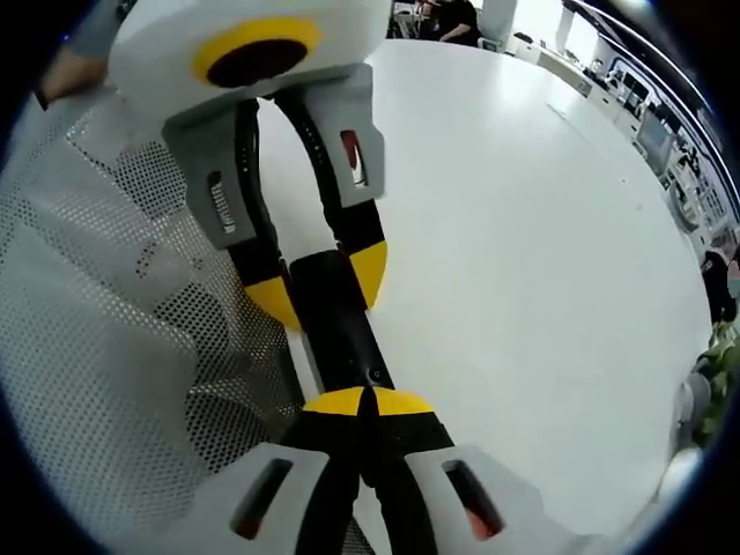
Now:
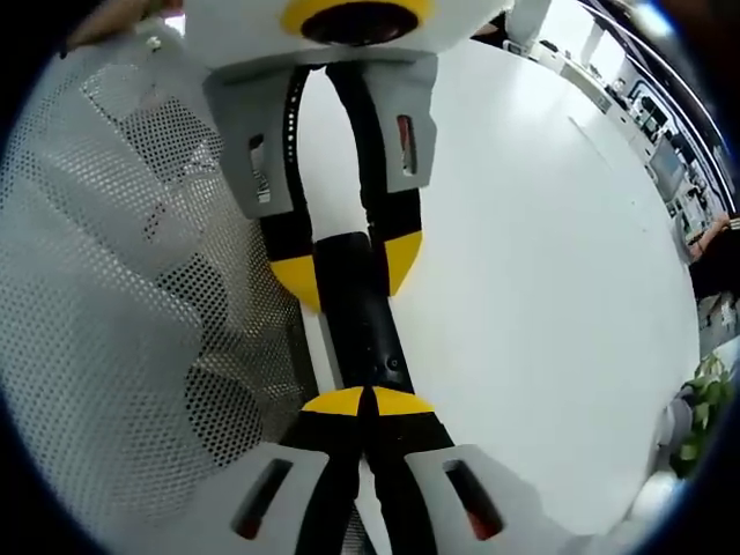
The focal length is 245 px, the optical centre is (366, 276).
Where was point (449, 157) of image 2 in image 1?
[420, 164]
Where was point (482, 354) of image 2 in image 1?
[470, 357]
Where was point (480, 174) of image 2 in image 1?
[453, 175]
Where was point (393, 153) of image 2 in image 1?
[342, 168]
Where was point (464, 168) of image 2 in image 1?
[436, 172]
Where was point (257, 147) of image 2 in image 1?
[217, 183]
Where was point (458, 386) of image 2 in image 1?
[448, 392]
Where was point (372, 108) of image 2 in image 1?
[313, 130]
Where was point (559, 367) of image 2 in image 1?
[557, 360]
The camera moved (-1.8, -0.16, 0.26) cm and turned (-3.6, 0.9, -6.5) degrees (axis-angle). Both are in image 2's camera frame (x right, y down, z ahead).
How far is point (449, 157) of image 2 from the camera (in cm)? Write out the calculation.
In image 1: (420, 164)
Lens distortion: too large to triangulate
Estimated depth ≈ 20.4 cm
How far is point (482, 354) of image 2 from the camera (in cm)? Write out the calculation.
In image 1: (470, 357)
Lens distortion: too large to triangulate
Estimated depth ≈ 14.5 cm
